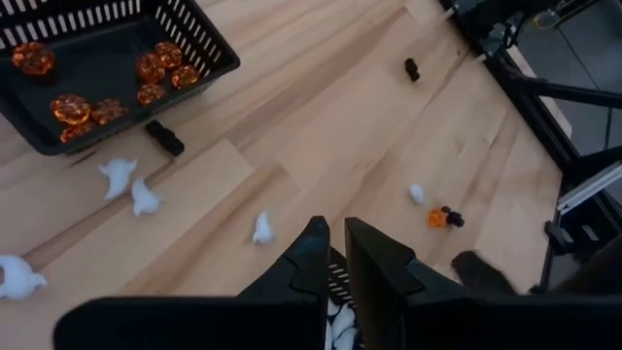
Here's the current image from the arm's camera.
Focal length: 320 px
Drag the orange rounded decoration at (33, 57) horizontally toward the nearest side edge of the frame. Which of its sides is at the front, left or right?
Left.
If you convert top-origin pixel y to y-up coordinates using y' = height - y, which has the larger y', the white ghost at (120, 168) or the orange rounded decoration at (33, 57)?
The orange rounded decoration.
Suppose someone pokes the white ghost at (120, 168) so it slides right in the picture; does it go away from the centre or toward the centre of the frame?
Toward the centre.
Is the gripper's right side, from the camera's view, the side facing the orange rounded decoration at (33, 57)?
No.
